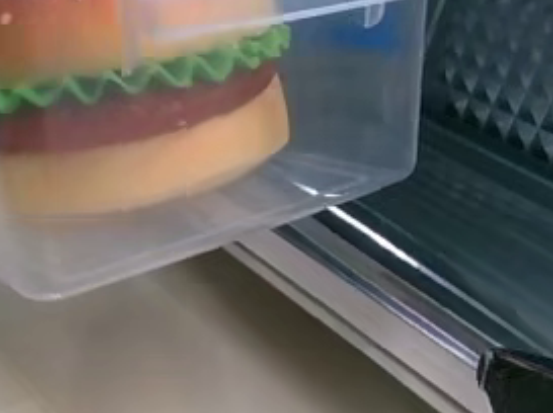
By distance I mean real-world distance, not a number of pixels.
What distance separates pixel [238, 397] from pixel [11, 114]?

15.6 cm

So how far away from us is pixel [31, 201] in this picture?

16.4 cm

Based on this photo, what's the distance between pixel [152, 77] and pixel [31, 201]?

3.6 cm

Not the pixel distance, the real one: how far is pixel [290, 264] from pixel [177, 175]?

12.3 cm

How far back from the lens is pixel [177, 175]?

17.5 cm

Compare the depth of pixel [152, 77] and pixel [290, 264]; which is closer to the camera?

Pixel [152, 77]

